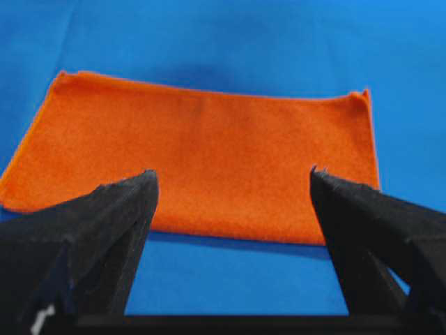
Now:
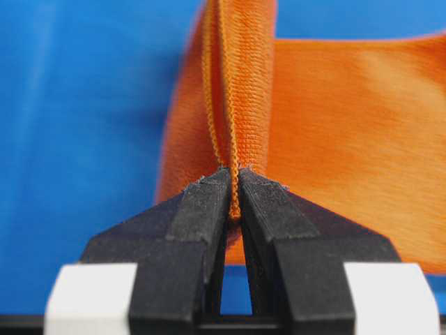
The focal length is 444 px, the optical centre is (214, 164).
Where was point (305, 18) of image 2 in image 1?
[237, 77]
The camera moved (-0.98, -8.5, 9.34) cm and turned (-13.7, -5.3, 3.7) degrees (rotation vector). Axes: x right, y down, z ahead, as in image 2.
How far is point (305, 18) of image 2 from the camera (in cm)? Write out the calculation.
Match in image 1: (237, 77)
Lens distortion: small
With the camera's turn undone = (237, 77) rotated by (13.7, 5.3, -3.7) degrees = (272, -45)
Parallax in y = -45 - 18 = -63 px
Pixels from centre = -45 - 164 = -209 px
Depth = (focal length * move down - pixels from centre * move ahead) / parallax = (444 * (-8.5) - (-209) * 9.34) / (-63) = (-3774 - (-1952.06)) / (-63) = -1821.94 / (-63) = 28.9 cm
